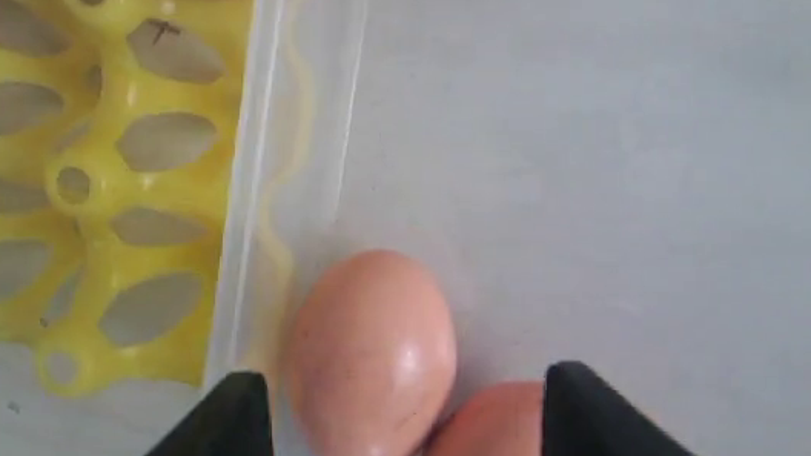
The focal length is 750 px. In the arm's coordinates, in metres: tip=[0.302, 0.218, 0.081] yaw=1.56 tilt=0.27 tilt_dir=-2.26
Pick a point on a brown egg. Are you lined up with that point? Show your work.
Brown egg: at (369, 364)
Spot straight below the gripper: (467, 268)
Error right in the picture ≈ -0.018 m
Error up in the picture ≈ -0.013 m
Picture right, in the arm's axes = (cos(yaw), sin(yaw)) = (cos(1.56), sin(1.56)) = (0.011, 1.000)
Picture up, in the arm's axes = (-sin(yaw), cos(yaw)) = (-1.000, 0.011)
Move = error right * picture right + error up * picture up = -0.018 * (0.011, 1.000) + (-0.013) * (-1.000, 0.011) = (0.013, -0.018) m
New position = tip + move = (0.302, 0.218) + (0.013, -0.018) = (0.315, 0.200) m
Length of the move = sqrt(0.013^2 + (-0.018)^2) = 0.022 m
Lined up (within 0.02 m)? 0.022 >= 0.02, so no
